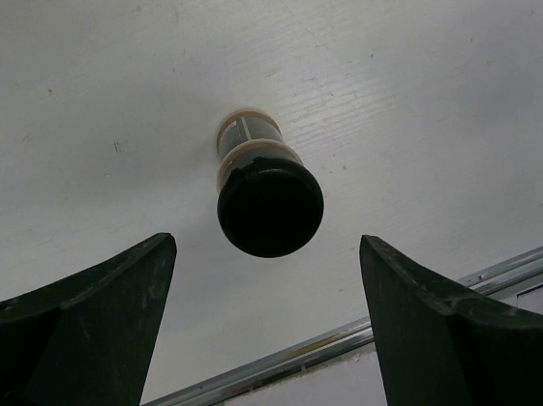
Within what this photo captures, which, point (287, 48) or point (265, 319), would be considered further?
point (265, 319)

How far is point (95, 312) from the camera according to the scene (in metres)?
0.09

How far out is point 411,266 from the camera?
0.348ft

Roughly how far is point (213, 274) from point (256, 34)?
0.533 feet

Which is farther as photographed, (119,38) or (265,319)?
(265,319)

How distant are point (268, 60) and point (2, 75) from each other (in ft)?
0.48

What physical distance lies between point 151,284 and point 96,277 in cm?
2.8

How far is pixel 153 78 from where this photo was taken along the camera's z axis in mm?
216

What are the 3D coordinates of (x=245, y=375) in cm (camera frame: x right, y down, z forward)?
(-2.2, 14.6, 32.3)

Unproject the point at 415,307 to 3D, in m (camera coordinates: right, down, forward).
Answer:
(0.033, 0.024, 0.087)

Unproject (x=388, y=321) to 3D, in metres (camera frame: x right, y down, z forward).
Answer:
(0.034, 0.034, 0.109)

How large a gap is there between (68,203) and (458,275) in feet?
0.97

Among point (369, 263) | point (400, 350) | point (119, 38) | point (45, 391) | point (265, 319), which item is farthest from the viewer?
point (265, 319)

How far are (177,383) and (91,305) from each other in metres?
0.26

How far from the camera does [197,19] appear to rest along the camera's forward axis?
20.7 centimetres

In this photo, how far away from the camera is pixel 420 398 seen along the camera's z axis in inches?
3.31

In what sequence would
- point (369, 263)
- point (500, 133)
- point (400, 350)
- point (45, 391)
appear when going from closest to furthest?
point (45, 391)
point (400, 350)
point (369, 263)
point (500, 133)

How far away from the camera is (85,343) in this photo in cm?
8.5

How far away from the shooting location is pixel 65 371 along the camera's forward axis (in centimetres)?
7.7

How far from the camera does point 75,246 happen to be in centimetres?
25.2

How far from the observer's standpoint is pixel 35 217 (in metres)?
0.24

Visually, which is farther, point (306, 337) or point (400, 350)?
point (306, 337)

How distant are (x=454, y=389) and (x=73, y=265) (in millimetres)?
253
